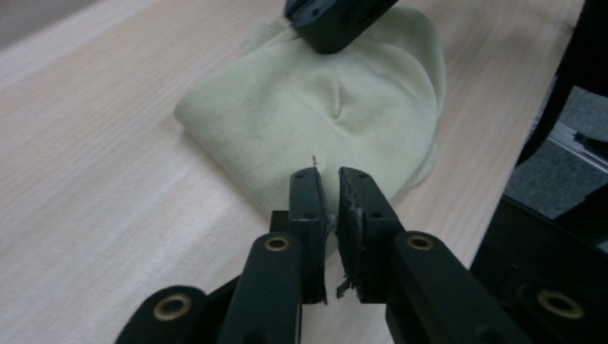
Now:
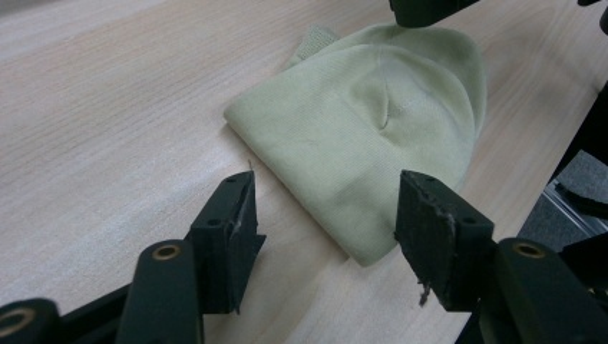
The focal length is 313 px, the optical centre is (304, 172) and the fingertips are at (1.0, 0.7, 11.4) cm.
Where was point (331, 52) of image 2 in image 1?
[279, 43]
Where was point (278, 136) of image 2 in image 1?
[226, 134]
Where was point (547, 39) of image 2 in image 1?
out of view
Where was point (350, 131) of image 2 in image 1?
[300, 123]
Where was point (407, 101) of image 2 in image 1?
[358, 86]
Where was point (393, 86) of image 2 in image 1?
[343, 73]
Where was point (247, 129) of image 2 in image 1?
[196, 129]
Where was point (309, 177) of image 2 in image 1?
[257, 177]
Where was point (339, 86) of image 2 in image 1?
[288, 78]
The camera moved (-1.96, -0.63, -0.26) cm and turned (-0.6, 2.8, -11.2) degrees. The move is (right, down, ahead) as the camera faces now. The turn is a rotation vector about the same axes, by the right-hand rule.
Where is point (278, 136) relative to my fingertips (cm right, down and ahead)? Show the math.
Same point in image 1: (226, 134)
Lens distortion: small
Corrected for the turn = (226, 134) rotated by (0.6, -2.8, 11.2) degrees = (219, 114)
Shift in x = 219 - 278 = -59 px
Pixels from centre = 219 - 304 = -85 px
Depth = (focal length * move right - pixels from centre * move ahead) / shift = (313 * (-1.96) - (-85) * (-0.26)) / (-59) = (-613.48 - 22.1) / (-59) = -635.58 / (-59) = 10.8 cm
Right of the camera = (x - centre x) * depth / focal length = (278 - 304) * 10.8 / 313 = -0.9 cm
Down from the camera = (y - centre y) * depth / focal length = (136 - 172) * 10.8 / 313 = -1.2 cm
Offset = (right, down, depth) - fingertips = (-0.9, -1.2, 10.8) - (1.0, 0.7, 11.4) = (-1.9, -1.9, -0.6) cm
Between the fingers? no
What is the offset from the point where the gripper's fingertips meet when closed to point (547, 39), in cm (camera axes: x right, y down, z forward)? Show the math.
Same point in image 1: out of view, so can't triangulate
Depth by eye: about 22.6 cm
Right of the camera: about 17.8 cm
Down from the camera: about -9.7 cm
Offset = (right, down, depth) - fingertips = (17.8, -9.7, 22.6) - (1.0, 0.7, 11.4) = (16.8, -10.4, 11.2) cm
Between the fingers? no
